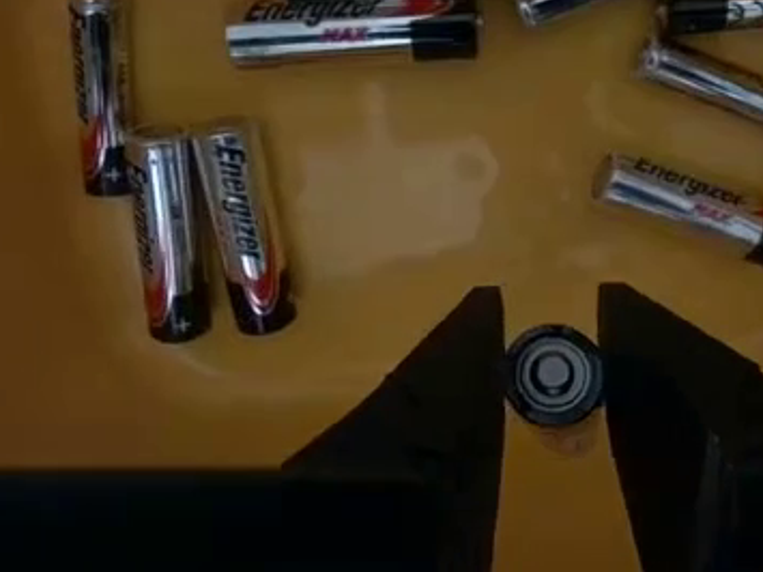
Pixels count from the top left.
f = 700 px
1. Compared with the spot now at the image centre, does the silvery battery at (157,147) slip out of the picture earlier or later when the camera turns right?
earlier
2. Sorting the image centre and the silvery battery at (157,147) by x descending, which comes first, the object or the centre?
the centre
